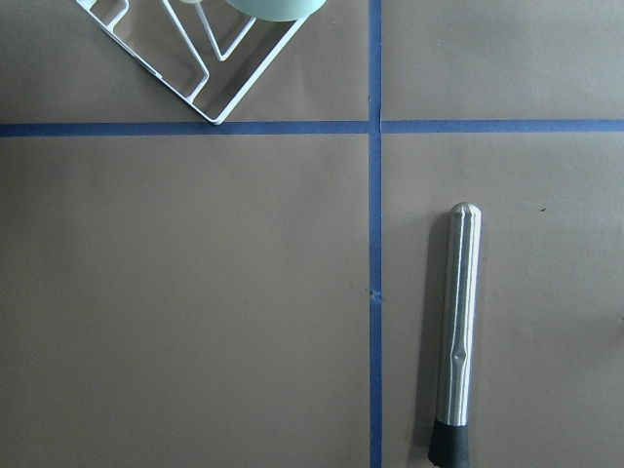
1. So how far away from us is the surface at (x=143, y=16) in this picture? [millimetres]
340 mm
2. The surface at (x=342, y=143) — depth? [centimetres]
35.4 cm
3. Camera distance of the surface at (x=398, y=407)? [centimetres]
37.2 cm
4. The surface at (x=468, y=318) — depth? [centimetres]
35.4 cm
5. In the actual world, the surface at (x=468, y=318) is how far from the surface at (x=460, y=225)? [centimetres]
7.3 cm
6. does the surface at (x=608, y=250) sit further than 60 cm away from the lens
No
